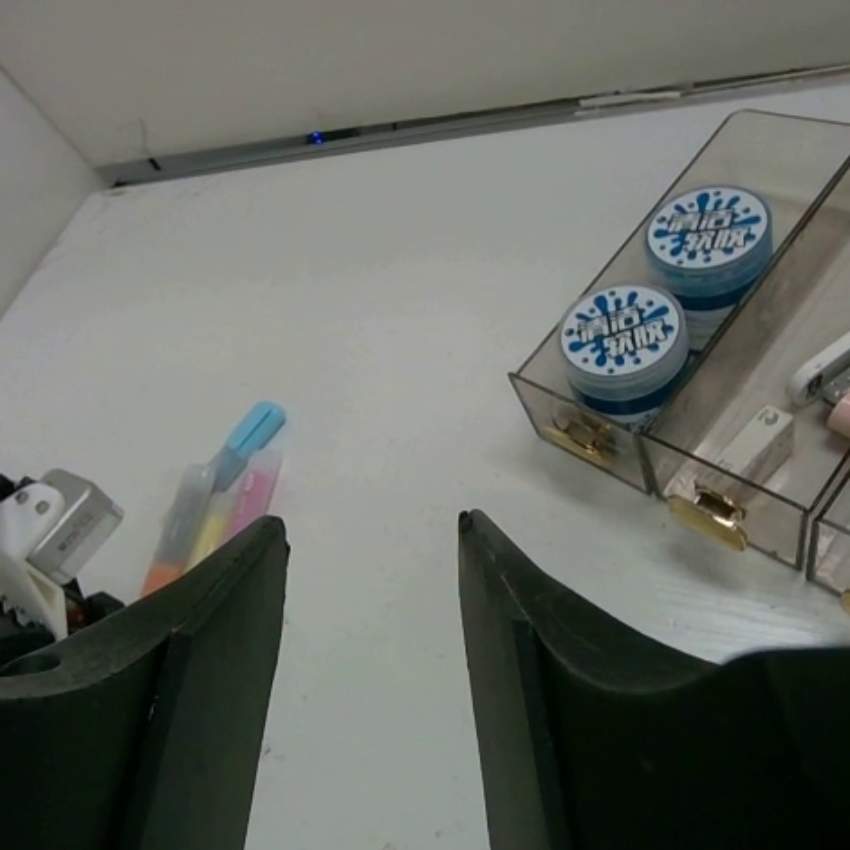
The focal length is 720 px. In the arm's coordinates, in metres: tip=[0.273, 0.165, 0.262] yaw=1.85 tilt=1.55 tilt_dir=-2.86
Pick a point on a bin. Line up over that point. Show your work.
Bin: pixel (800, 132)
Going straight down, the gripper lands at: (599, 779)
Offset right in the image ~ 0.186 m
Offset up in the image ~ 0.304 m
Image right, in the arm's axes = (cos(yaw), sin(yaw)) = (cos(1.85), sin(1.85)) = (-0.276, 0.961)
Image up, in the arm's axes = (-sin(yaw), cos(yaw)) = (-0.961, -0.276)
Move = offset right * image right + offset up * image up = 0.186 * (-0.276, 0.961) + 0.304 * (-0.961, -0.276) = (-0.343, 0.095) m
New position = tip + move = (0.273, 0.165) + (-0.343, 0.095) = (-0.070, 0.260) m
Length of the move = sqrt((-0.343)**2 + 0.095**2) = 0.356 m
Lined up before moving (within 0.02 m)? 0.356 >= 0.02, so no
